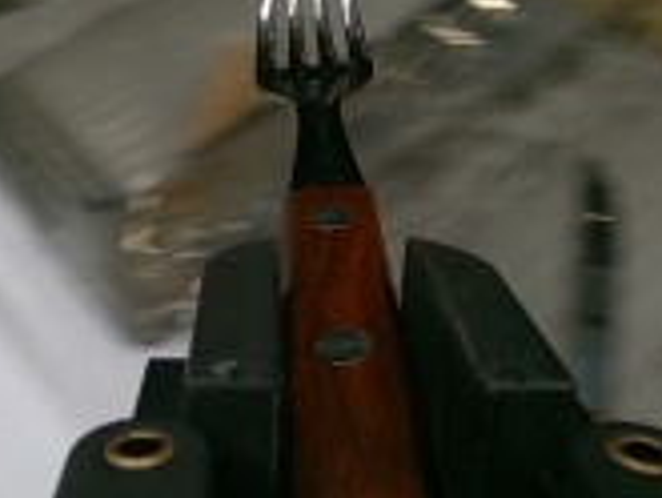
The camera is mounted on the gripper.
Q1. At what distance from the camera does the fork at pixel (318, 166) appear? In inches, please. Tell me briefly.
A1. About 5.5 inches.

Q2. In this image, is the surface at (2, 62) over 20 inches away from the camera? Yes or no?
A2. no

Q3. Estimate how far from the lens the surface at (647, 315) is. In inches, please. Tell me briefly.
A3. Roughly 11.5 inches.

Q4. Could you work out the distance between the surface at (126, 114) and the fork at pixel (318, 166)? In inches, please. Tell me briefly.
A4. Straight line: 8.7 inches.

